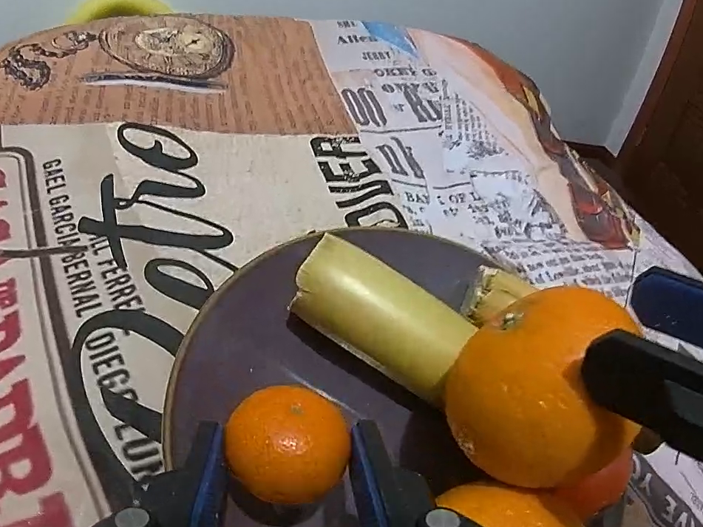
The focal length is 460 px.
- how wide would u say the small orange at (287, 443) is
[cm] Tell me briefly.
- Just about 3.2 centimeters.
